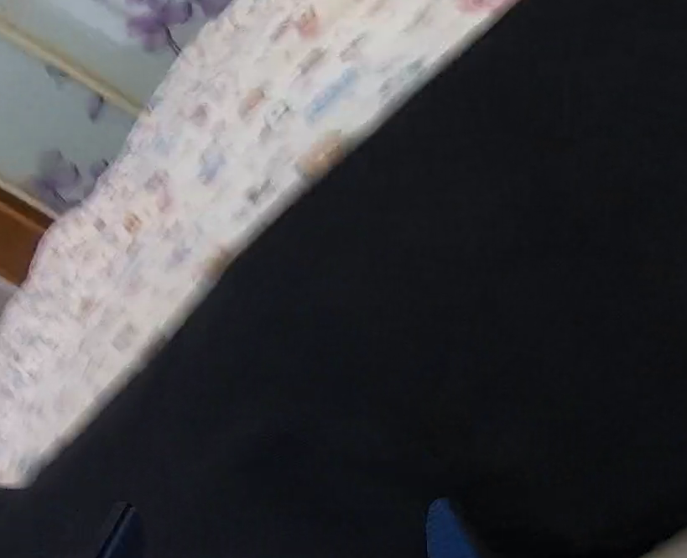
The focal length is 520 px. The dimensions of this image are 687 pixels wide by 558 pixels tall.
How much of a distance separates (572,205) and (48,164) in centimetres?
255.1

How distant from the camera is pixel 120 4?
177.0cm

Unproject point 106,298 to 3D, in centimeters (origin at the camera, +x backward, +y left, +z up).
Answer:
(-46.1, 22.6, -1.3)

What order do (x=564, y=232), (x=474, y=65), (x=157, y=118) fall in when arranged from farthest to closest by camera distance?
(x=157, y=118) > (x=474, y=65) > (x=564, y=232)

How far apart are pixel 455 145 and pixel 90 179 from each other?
246.6 centimetres

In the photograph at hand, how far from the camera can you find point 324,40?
0.364 metres

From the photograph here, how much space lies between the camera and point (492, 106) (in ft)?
0.514

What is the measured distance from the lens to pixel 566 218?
0.381ft

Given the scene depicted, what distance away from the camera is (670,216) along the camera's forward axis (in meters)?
0.096

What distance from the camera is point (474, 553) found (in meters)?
0.078

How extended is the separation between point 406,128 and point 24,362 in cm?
79.6

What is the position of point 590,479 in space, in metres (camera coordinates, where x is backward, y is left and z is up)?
(-0.083, -0.047, -0.034)

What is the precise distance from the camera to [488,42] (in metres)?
0.178

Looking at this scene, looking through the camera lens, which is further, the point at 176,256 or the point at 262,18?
the point at 262,18

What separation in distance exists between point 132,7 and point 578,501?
2247 mm

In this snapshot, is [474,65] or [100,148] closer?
[474,65]

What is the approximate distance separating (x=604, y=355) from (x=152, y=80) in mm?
2265

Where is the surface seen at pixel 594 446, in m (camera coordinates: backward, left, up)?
(-0.085, -0.048, -0.029)

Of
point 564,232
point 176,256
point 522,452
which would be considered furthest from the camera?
point 176,256

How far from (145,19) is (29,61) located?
55.1 centimetres

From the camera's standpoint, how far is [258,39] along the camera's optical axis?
23.92 inches

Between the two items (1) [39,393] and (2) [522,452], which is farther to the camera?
(1) [39,393]

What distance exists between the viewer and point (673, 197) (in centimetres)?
9.7
